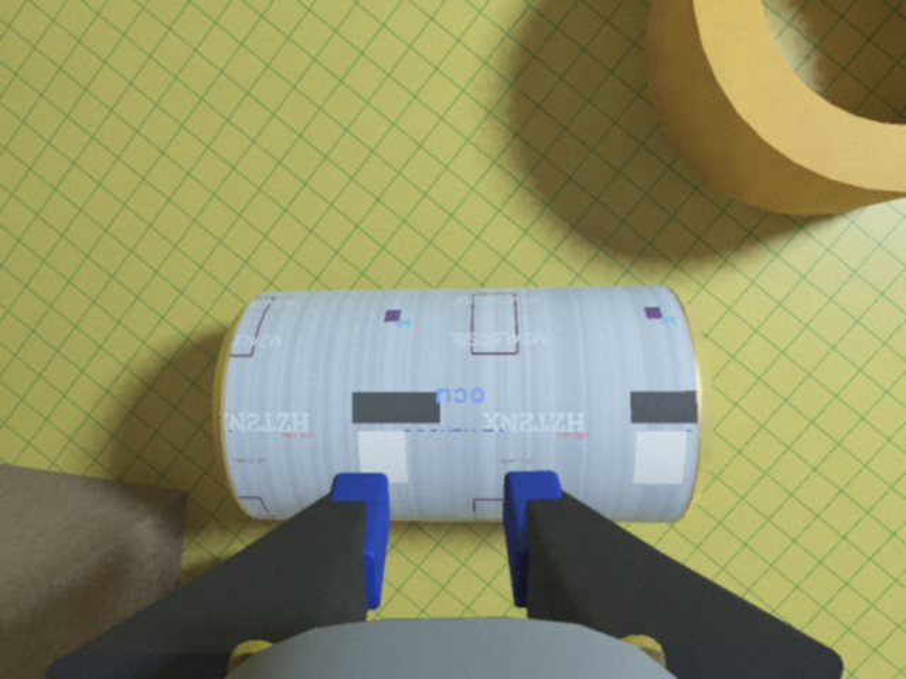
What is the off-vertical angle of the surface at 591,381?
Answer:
69 degrees
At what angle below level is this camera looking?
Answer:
84 degrees
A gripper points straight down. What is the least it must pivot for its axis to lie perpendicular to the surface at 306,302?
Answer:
67 degrees
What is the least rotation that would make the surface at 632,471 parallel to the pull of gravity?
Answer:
72 degrees
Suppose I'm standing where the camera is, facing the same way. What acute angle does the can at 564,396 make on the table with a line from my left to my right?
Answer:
1 degree
